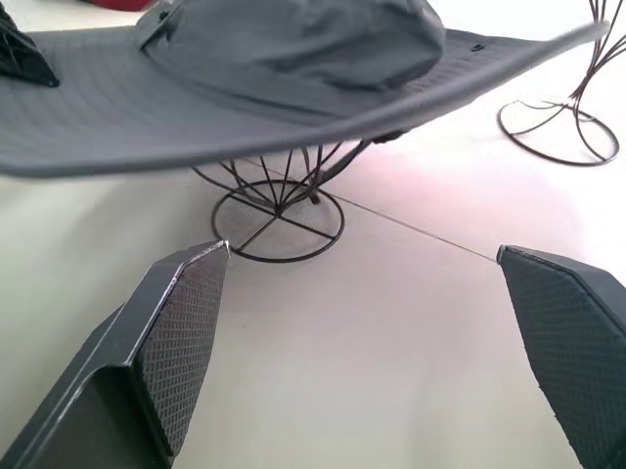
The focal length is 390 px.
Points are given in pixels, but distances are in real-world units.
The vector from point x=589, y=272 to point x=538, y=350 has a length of 0.02 m.
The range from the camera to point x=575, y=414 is 0.07 m.
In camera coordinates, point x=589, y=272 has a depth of 0.07 m.
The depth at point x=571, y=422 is 0.07 m.
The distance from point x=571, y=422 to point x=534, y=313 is 0.02 m.
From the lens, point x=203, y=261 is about 0.08 m away.
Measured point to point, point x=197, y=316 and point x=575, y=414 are 0.07 m apart.
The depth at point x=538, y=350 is 0.08 m.
